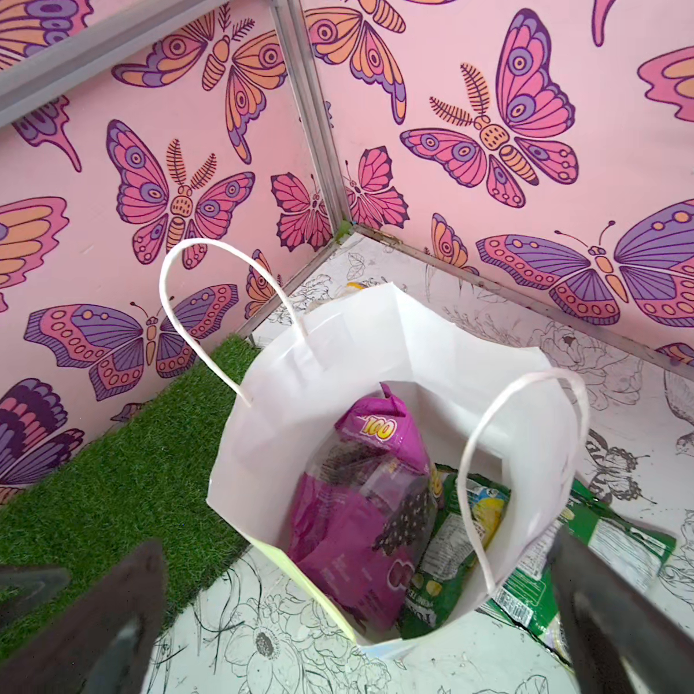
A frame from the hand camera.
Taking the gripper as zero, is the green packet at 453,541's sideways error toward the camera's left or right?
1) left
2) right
2)
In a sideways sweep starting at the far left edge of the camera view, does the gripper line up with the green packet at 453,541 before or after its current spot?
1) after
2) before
1)
